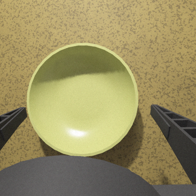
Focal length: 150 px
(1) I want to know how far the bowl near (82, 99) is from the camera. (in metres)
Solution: 0.199 meters
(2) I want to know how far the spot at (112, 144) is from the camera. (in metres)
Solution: 0.165 meters
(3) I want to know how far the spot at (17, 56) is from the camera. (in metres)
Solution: 0.220 meters
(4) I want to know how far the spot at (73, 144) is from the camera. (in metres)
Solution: 0.182 meters
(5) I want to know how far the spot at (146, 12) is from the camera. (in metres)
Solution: 0.201 meters
